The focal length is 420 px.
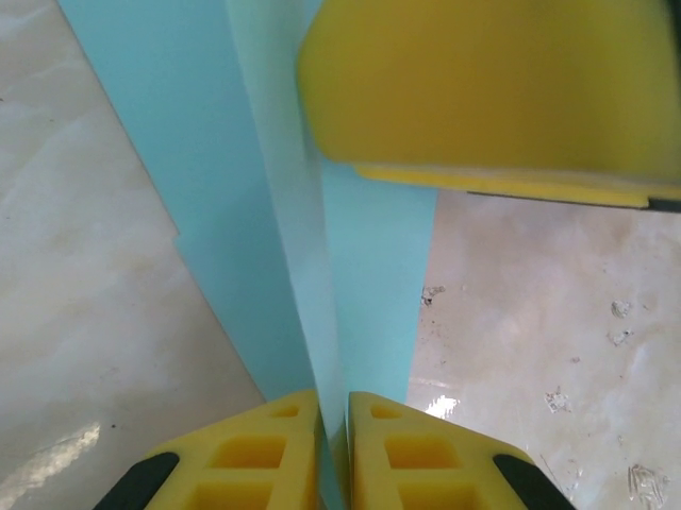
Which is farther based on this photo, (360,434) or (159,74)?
(159,74)

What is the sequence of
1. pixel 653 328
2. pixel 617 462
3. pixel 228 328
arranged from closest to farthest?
pixel 228 328
pixel 617 462
pixel 653 328

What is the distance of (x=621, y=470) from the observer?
0.424 feet

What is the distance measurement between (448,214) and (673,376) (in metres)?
0.104

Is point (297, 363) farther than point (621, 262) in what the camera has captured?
No

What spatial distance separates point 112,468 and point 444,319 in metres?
0.088

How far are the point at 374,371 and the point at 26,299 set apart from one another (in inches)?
3.16

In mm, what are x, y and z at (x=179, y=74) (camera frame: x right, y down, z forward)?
(-40, -48, 109)

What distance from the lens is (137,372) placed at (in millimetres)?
90

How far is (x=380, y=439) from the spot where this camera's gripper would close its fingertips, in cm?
2.6

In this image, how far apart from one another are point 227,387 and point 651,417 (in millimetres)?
141

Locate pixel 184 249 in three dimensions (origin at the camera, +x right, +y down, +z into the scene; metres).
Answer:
(-0.035, -0.002, 0.099)

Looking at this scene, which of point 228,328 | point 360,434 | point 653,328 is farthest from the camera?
point 653,328

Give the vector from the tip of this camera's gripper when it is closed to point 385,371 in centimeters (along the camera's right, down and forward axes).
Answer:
(1.3, -0.5, 1.6)

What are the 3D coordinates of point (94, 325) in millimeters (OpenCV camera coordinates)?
(-51, 14, 89)

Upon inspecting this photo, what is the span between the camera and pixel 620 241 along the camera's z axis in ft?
0.512

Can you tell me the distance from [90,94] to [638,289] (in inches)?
7.37

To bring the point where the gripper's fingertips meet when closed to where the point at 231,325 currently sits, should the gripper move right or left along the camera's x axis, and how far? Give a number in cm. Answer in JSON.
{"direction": "left", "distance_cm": 2.5}

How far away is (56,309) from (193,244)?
0.031 metres

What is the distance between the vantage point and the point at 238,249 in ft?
0.341

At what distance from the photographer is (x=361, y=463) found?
6.3 cm

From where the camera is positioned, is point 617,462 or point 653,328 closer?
point 617,462

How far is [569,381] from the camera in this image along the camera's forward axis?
0.131 metres

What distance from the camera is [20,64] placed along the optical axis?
97mm

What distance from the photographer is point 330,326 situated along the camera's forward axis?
0.107m

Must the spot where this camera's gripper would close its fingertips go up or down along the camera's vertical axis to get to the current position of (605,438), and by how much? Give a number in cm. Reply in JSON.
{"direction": "down", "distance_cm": 2.2}

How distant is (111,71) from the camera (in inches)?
4.05
